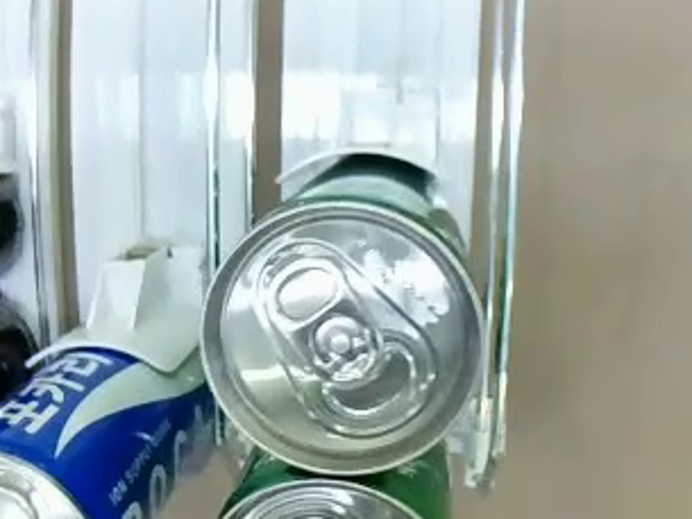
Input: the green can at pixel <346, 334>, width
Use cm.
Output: 5 cm
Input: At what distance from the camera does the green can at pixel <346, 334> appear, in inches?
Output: 6 in
